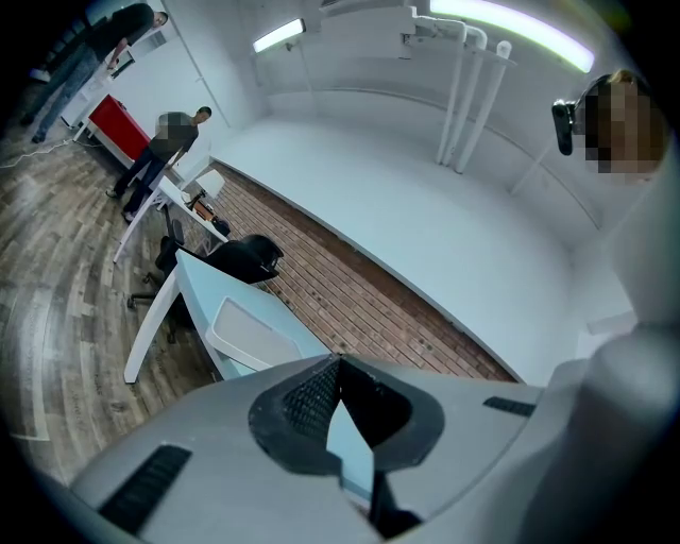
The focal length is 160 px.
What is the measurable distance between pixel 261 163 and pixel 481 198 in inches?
102.57

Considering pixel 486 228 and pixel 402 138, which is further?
pixel 402 138

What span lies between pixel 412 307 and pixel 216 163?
4.149 m

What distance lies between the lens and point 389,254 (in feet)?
3.585

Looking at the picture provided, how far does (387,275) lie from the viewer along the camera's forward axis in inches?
46.44

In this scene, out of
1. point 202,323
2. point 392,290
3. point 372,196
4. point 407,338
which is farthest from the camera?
point 372,196

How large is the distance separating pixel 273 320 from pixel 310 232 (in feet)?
2.981

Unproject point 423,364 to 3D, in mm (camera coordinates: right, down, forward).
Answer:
(561, 620, 927)

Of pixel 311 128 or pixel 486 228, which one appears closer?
pixel 486 228

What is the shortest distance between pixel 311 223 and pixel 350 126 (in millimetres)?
1755

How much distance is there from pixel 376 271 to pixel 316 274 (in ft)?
1.542

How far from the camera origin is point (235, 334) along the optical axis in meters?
0.357

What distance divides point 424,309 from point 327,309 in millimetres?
699

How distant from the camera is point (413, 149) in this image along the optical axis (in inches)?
59.44

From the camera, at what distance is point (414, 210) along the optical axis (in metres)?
1.202

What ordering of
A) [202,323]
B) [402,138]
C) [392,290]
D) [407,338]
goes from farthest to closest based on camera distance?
1. [402,138]
2. [392,290]
3. [407,338]
4. [202,323]

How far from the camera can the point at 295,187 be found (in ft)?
4.776

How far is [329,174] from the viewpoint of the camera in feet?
4.807

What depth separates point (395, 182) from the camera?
1.336 metres

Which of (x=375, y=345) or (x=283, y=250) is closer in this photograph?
(x=375, y=345)

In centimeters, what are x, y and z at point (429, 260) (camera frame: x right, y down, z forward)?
(63.2, -8.9, 104.6)

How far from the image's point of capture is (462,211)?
1.157 metres

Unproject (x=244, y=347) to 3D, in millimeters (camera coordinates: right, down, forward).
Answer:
(-231, 181, 334)
